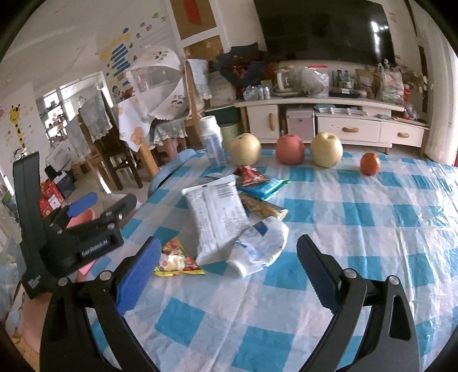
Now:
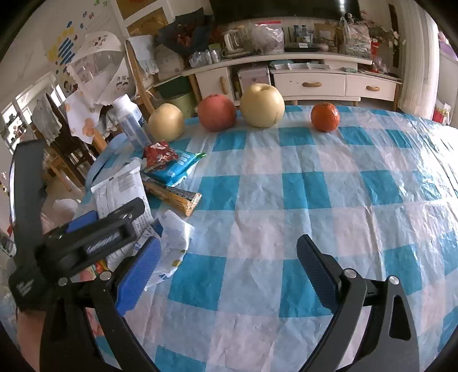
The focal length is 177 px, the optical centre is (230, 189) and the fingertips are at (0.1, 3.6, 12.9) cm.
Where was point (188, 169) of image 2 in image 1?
[277, 190]
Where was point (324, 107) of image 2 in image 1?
[370, 156]
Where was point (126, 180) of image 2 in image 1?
[226, 190]
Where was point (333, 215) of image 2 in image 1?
[376, 230]
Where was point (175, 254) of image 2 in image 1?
[275, 249]
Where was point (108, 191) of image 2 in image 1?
[205, 195]
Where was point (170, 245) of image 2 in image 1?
[270, 242]
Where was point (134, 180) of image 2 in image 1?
[233, 191]
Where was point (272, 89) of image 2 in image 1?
[335, 138]
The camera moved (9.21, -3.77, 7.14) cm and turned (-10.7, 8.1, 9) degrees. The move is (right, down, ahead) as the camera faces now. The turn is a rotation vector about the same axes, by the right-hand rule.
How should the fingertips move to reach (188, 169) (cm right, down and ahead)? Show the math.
Same point in image 1: (277, 190)
Lens distortion: small
With the camera's turn undone = (277, 190) rotated by (10.7, -8.1, -9) degrees = (249, 152)
Parallax in x = 249 - 188 = 61 px
Pixels from centre = 249 - 230 = 19 px
Depth = (focal length * move right - pixels from centre * move ahead) / parallax = (177 * 9.21 - 19 * 7.14) / 61 = (1630.17 - 135.66) / 61 = 1494.51 / 61 = 24.5 cm
Right of the camera = (x - centre x) * depth / focal length = (188 - 230) * 24.5 / 177 = -5.8 cm
Down from the camera = (y - centre y) * depth / focal length = (169 - 189) * 24.5 / 177 = -2.8 cm
From the fingertips = (right, down, depth) - fingertips = (-5.8, -2.8, 24.5) - (0.1, 3.6, 12.9) = (-5.9, -6.4, 11.6) cm
Between the fingers? no
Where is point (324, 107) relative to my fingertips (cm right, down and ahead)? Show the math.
Same point in image 1: (370, 156)
Lens distortion: too large to triangulate
Estimated depth ~ 23.3 cm
Right of the camera ~ 15.1 cm
Down from the camera ~ -13.2 cm
From the fingertips = (right, down, depth) - fingertips = (15.1, -13.2, 23.3) - (0.1, 3.6, 12.9) = (15.0, -16.8, 10.4) cm
Between the fingers? no
